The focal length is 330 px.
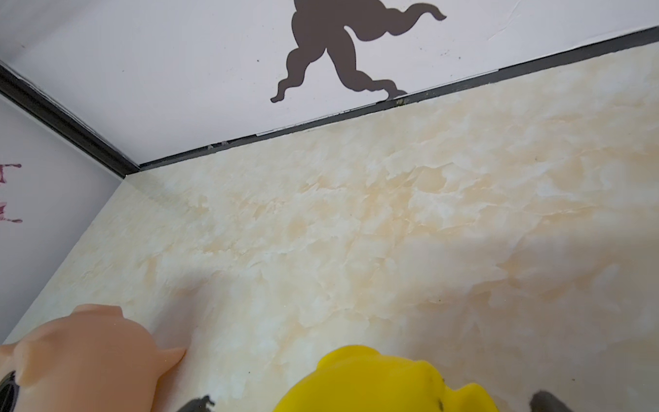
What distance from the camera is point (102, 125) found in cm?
70.1

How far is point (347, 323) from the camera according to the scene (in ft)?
0.780

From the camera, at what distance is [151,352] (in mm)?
290

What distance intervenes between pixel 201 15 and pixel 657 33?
1.539 ft

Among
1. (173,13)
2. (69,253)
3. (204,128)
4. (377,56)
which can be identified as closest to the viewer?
(377,56)

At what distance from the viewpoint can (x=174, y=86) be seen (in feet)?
1.792

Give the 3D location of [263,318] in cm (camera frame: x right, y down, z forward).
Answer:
(-5.6, 9.2, 28.9)

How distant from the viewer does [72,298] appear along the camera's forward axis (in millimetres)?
533

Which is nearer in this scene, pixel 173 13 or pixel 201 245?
pixel 201 245

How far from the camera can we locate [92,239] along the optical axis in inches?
24.70

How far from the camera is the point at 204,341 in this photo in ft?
1.027

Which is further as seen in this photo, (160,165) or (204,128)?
(160,165)

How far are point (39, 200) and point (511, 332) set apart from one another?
809 millimetres

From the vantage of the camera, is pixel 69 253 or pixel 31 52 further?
pixel 69 253

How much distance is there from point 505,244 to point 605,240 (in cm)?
5.4

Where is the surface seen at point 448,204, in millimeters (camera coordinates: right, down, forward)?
(94, -1, 247)

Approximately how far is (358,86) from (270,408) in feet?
1.100

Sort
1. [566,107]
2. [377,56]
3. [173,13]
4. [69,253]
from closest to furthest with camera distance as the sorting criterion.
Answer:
[566,107], [377,56], [173,13], [69,253]

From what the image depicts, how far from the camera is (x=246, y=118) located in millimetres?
536

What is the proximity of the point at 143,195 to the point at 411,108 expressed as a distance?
498 millimetres

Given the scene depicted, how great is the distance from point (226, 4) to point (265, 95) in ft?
0.357

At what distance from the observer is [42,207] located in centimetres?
67.8

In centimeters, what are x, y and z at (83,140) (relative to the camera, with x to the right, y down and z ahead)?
(-47.1, -11.4, 71.4)
